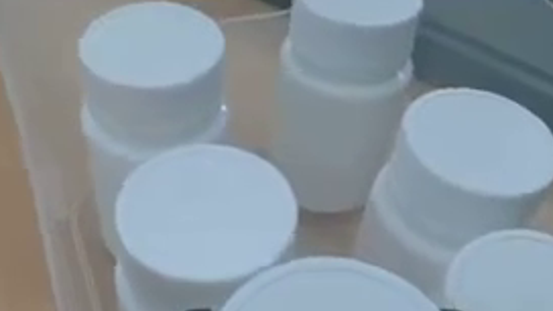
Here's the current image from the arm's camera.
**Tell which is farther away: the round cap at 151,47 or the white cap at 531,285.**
The round cap, by depth.

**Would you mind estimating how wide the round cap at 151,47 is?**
3.3cm

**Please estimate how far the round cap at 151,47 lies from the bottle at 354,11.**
Straight line: 5.5cm.

